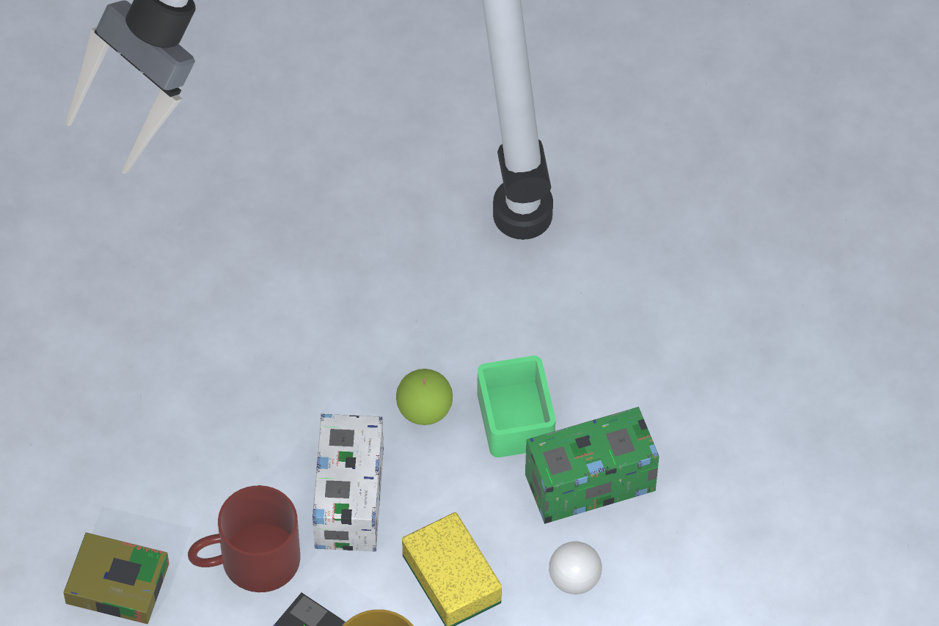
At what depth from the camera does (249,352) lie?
12.856 feet

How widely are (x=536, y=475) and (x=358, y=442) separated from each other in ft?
0.638

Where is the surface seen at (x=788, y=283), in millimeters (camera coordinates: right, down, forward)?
(361, -34, 3969)

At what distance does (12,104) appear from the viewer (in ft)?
13.421

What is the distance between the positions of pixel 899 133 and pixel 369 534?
0.817 metres

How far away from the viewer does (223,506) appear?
12.208ft

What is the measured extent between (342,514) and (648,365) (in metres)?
0.411

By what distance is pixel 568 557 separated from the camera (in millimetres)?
3725

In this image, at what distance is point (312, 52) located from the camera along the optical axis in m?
4.131

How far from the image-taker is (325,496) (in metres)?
3.741

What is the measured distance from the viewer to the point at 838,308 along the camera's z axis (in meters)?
3.952

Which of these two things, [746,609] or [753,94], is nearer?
[746,609]

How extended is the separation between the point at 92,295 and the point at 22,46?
0.357 meters

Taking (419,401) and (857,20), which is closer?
(419,401)

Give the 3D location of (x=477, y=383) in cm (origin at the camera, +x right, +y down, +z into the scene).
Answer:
(0.9, 7.7, 386.4)

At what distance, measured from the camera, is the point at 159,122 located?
12.147ft
